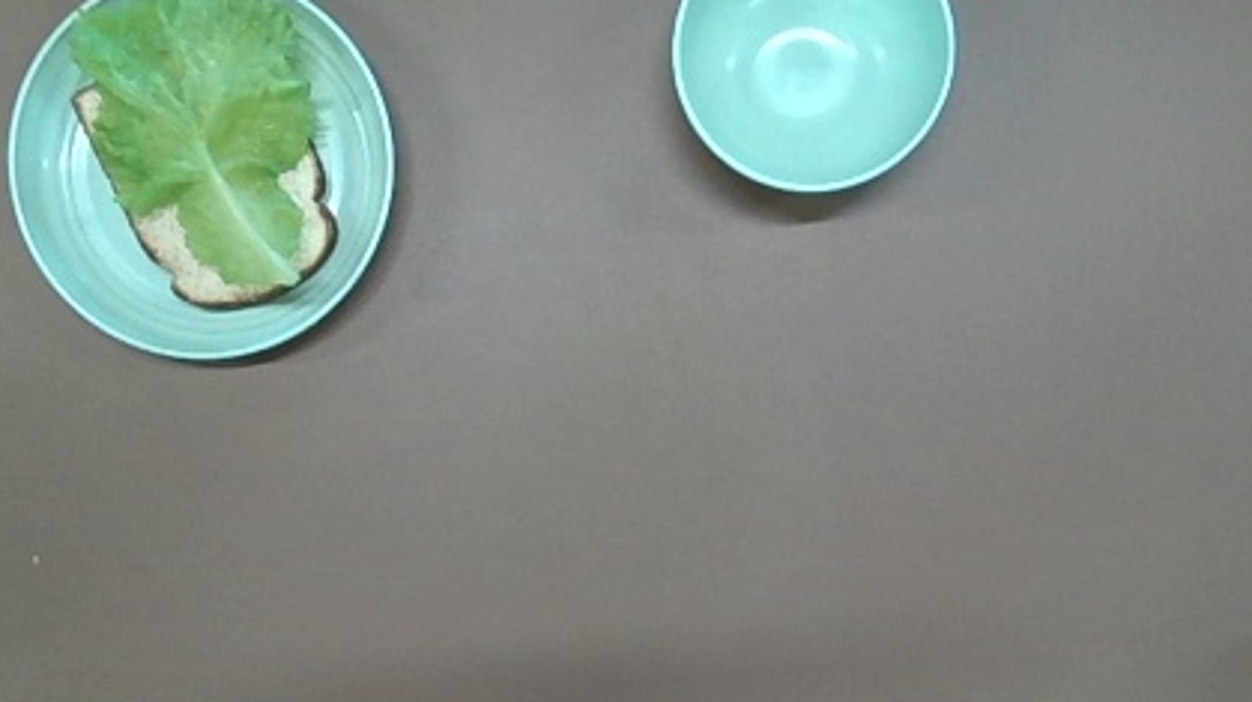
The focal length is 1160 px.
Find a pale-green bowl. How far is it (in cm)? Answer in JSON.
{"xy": [814, 46], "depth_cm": 59.3}
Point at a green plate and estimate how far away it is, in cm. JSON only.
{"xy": [88, 255], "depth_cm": 60.6}
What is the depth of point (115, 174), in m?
0.592
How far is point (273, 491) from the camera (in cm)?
62.5
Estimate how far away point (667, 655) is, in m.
0.626
